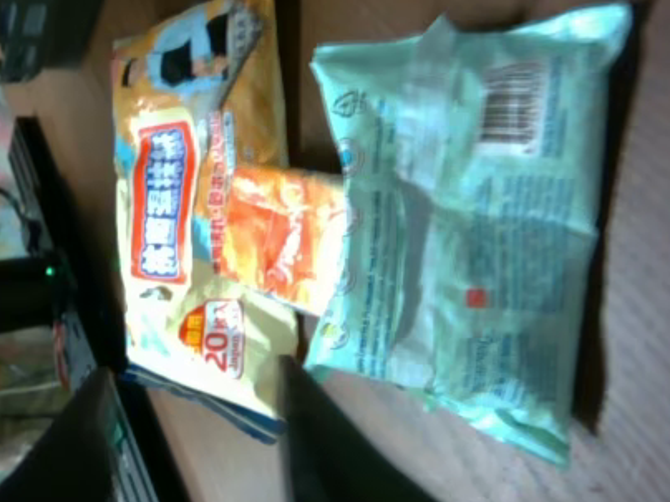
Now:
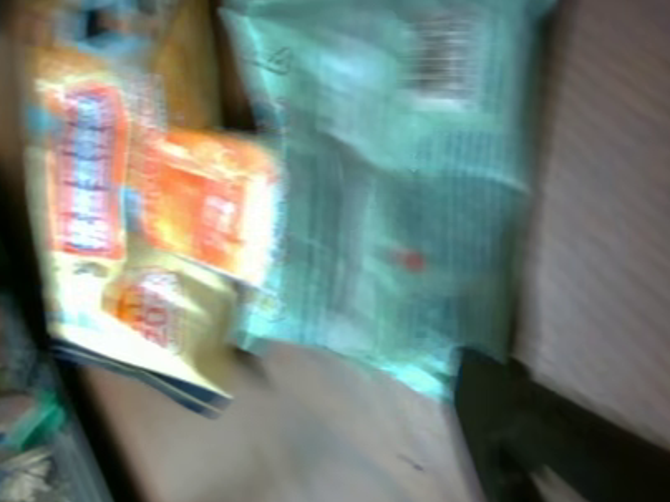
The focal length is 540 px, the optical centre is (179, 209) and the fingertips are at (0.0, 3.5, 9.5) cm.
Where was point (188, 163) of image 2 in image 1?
[254, 196]
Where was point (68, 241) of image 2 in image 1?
[137, 265]
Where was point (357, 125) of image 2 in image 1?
[419, 165]
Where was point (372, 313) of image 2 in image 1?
[432, 346]
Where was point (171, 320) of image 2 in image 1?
[232, 345]
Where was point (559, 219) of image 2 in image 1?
[628, 262]
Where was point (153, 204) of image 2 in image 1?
[219, 234]
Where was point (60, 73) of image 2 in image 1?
[135, 108]
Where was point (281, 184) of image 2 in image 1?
[343, 218]
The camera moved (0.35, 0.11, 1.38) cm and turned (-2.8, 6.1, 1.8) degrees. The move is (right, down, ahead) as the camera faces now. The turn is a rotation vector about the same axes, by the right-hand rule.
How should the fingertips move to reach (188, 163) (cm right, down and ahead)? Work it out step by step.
In image 1: (254, 196)
Lens distortion: small
Corrected for the turn = (254, 196) rotated by (2.8, -6.1, -1.8) degrees = (195, 168)
Disparity in x = 195 - 188 = 7 px, too small to triangulate
Estimated depth ~ 21.7 cm
Right of the camera = (x - centre x) * depth / focal length = (188 - 179) * 21.7 / 540 = 0.4 cm
Down from the camera = (y - centre y) * depth / focal length = (163 - 209) * 21.7 / 540 = -1.8 cm
Offset = (right, down, depth) - fingertips = (0.4, -1.8, 21.7) - (0.0, 3.5, 9.5) = (0.4, -5.3, 12.2) cm
Would closing now pinch that exact spot? no
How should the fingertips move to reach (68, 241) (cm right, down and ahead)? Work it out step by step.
In image 1: (137, 265)
Lens distortion: small
Corrected for the turn = (137, 265) rotated by (2.8, -6.1, -1.8) degrees = (80, 241)
Disparity in x = 80 - 68 = 12 px
Pixels from centre = 80 - 179 = -99 px
Depth = (focal length * move right - pixels from centre * move ahead) / disparity = (540 * 0.35 - (-99) * 1.38) / 12 = (189 - (-136.62)) / 12 = 325.62 / 12 = 27.1 cm
Right of the camera = (x - centre x) * depth / focal length = (68 - 179) * 27.1 / 540 = -5.6 cm
Down from the camera = (y - centre y) * depth / focal length = (241 - 209) * 27.1 / 540 = 1.6 cm
Offset = (right, down, depth) - fingertips = (-5.6, 1.6, 27.1) - (0.0, 3.5, 9.5) = (-5.6, -1.9, 17.6) cm
Would closing now pinch that exact spot? no
